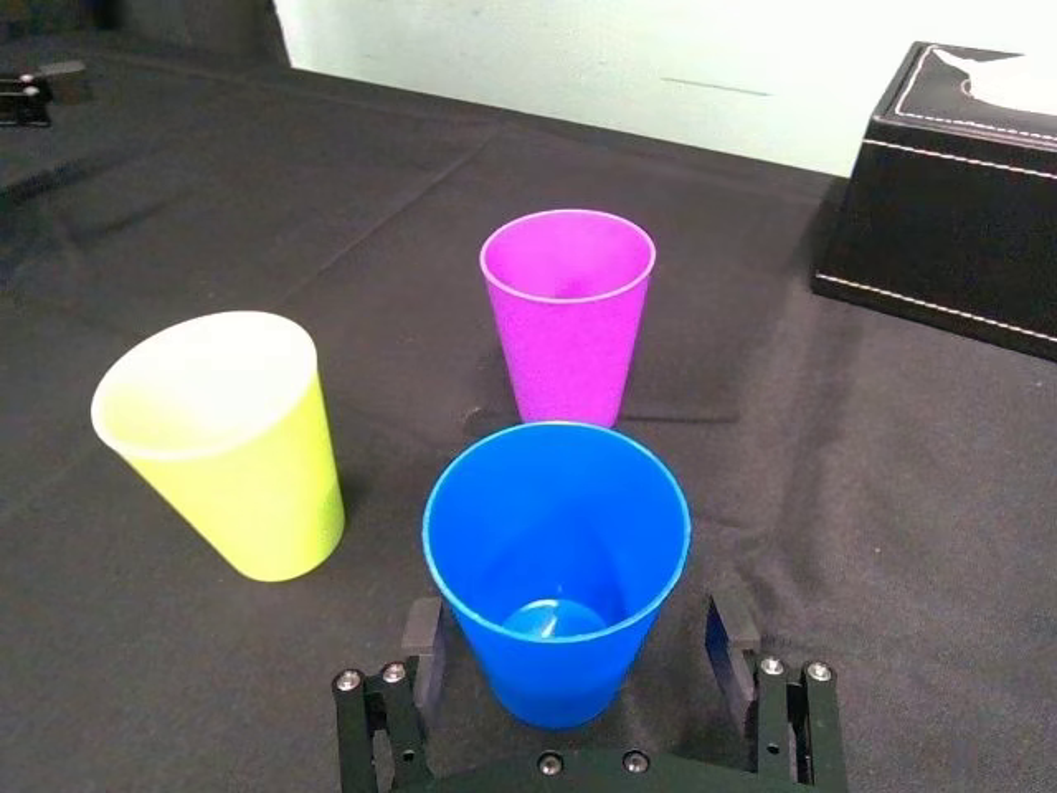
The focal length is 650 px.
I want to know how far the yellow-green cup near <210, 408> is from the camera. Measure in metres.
Around 0.224m
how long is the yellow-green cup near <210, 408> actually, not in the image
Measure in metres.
Around 0.089m
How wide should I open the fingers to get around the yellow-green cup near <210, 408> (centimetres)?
Around 6.0cm
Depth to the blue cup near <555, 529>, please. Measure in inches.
Around 8.1in
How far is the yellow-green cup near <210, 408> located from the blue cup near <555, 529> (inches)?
Around 5.0in
